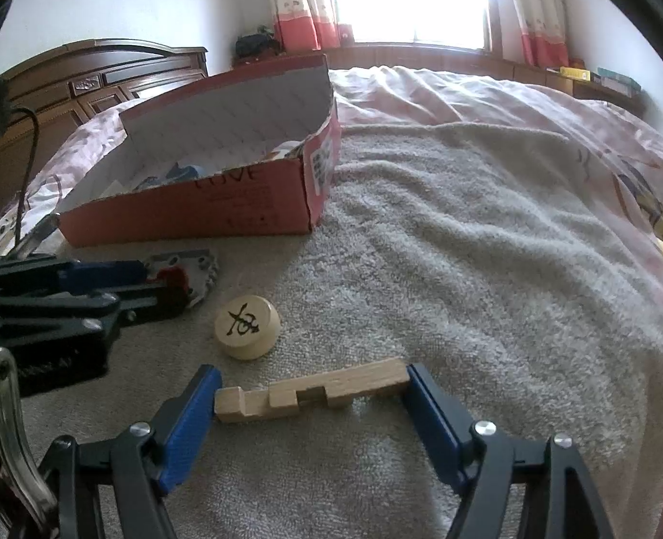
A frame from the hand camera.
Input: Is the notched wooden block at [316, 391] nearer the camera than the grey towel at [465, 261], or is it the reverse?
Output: notched wooden block
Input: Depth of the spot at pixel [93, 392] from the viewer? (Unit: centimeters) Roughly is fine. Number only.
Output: 12
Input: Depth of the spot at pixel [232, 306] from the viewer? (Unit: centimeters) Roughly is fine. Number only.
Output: 14
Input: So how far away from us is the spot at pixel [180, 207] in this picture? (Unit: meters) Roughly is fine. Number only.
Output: 0.17
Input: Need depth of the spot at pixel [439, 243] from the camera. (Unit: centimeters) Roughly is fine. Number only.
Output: 16
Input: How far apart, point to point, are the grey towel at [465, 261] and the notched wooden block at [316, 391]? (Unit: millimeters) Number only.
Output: 105
